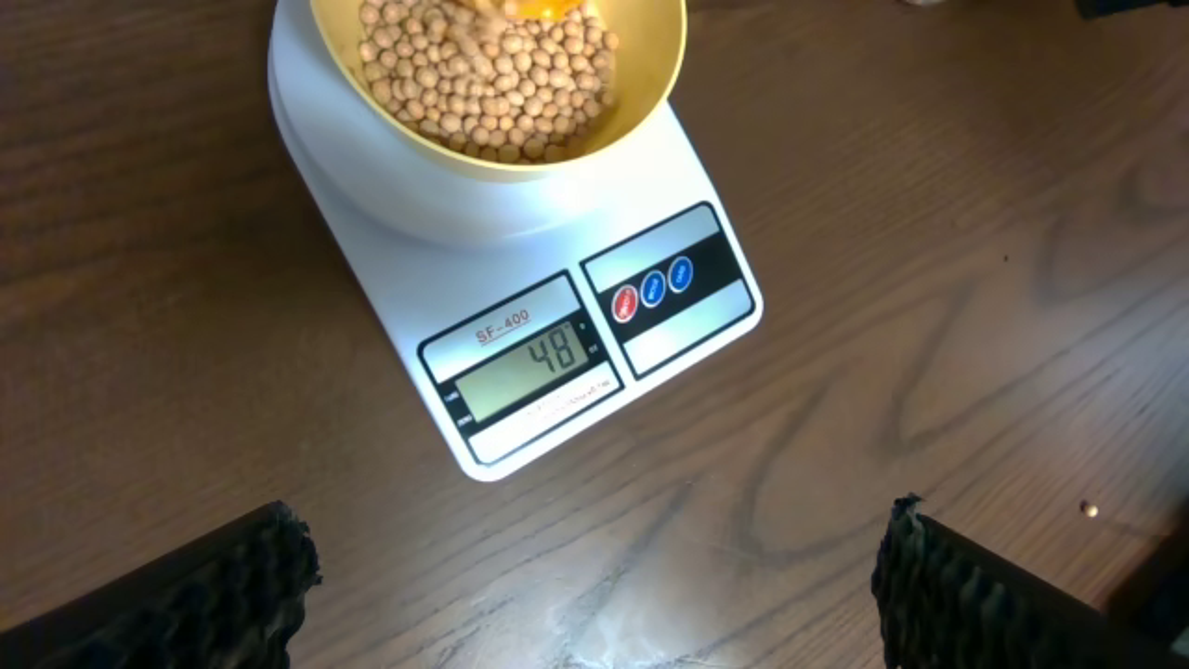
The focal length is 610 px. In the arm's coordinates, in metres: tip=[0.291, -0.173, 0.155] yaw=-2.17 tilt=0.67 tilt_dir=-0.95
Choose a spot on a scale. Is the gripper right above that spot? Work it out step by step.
Scale: pixel (550, 314)
Where the gripper would land: (495, 480)
Gap right in the picture ≈ 0.018 m
Gap up in the picture ≈ 0.066 m
Picture right, in the arm's axes = (cos(yaw), sin(yaw)) = (cos(-2.17), sin(-2.17)) = (-0.564, -0.826)
Picture up, in the arm's axes = (-sin(yaw), cos(yaw)) = (0.826, -0.564)
Move = gap right × picture right + gap up × picture up = 0.018 × (-0.564, -0.826) + 0.066 × (0.826, -0.564) = (0.044, -0.052) m
Goal = tip + move = (0.291, -0.173) + (0.044, -0.052) = (0.335, -0.225) m
Length of the move = √(0.044² + (-0.052)²) = 0.068 m
Lined up (within 0.02 m)? 0.068 ≥ 0.02, so no
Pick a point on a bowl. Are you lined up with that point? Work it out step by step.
Bowl: pixel (641, 75)
Where the gripper would land: (495, 480)
Gap right in the picture ≈ 0.041 m
Gap up in the picture ≈ 0.148 m
Picture right, in the arm's axes = (cos(yaw), sin(yaw)) = (cos(-2.17), sin(-2.17)) = (-0.564, -0.826)
Picture up, in the arm's axes = (-sin(yaw), cos(yaw)) = (0.826, -0.564)
Move = gap right × picture right + gap up × picture up = 0.041 × (-0.564, -0.826) + 0.148 × (0.826, -0.564) = (0.099, -0.117) m
Goal = tip + move = (0.291, -0.173) + (0.099, -0.117) = (0.390, -0.290) m
Length of the move = √(0.099² + (-0.117)²) = 0.153 m
Lined up (within 0.02 m)? 0.153 ≥ 0.02, so no
